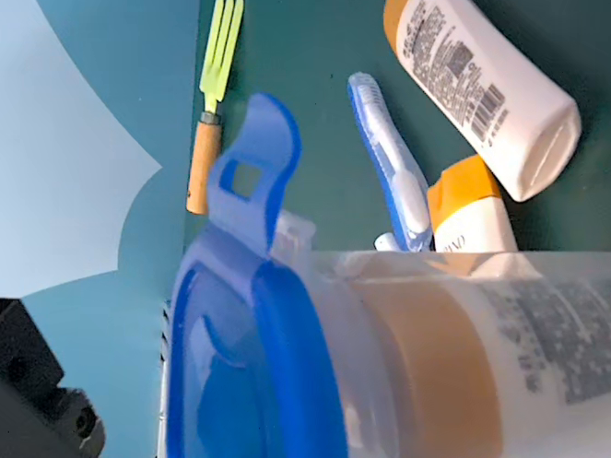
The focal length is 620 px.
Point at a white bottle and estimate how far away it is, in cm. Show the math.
Location: (513, 112)
Opposite edges: (440, 107), (513, 46)
Span in pixels = √((513 − 440)² + (107 − 46)²) = 95 px
Actual span ≈ 3.6 cm
Depth = focal length × actual span ÷ span in pixels = 620 × 3.6 ÷ 95 = 23.5 cm
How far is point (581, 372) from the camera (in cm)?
13.0
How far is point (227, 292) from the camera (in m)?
0.114
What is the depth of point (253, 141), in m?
0.116
